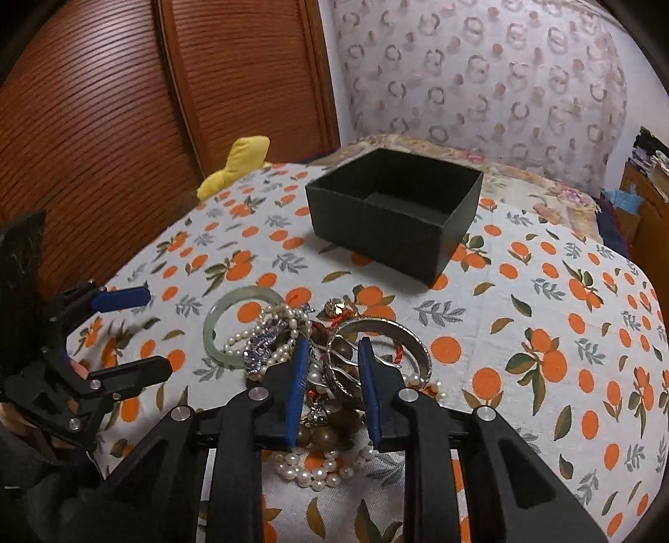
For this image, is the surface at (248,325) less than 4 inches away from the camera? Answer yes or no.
no

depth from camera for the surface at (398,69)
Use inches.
56.4 inches

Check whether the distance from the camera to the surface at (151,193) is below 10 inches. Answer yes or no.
no

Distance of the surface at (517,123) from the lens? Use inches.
48.2 inches

